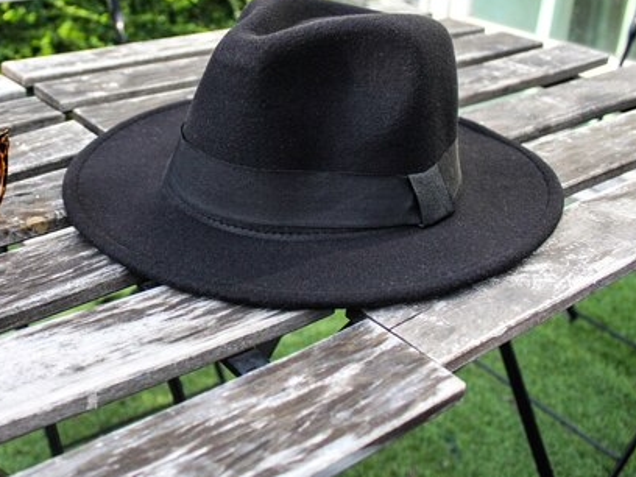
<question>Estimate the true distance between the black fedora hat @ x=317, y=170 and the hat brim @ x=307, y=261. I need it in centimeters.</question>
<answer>6.2 cm</answer>
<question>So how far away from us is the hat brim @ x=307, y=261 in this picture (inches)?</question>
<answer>28.8 in</answer>
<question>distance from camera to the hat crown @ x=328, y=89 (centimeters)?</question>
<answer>76.4 cm</answer>
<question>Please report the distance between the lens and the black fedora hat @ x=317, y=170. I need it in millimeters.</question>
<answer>758 mm</answer>
